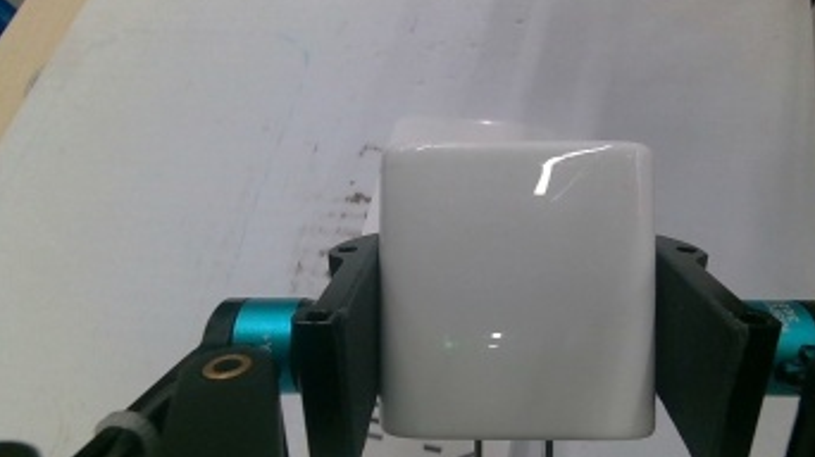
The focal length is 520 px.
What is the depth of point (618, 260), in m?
0.089
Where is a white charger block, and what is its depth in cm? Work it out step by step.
Location: (518, 220)
Edge pixels: (518, 144), (518, 439)
Apparent size = 439 - 144 = 295 px
Physical size ≈ 5.2 cm
Depth = focal length * physical size / apparent size = 520 * 5.2 / 295 = 9.2 cm
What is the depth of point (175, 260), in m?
0.295
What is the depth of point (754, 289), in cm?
24.6
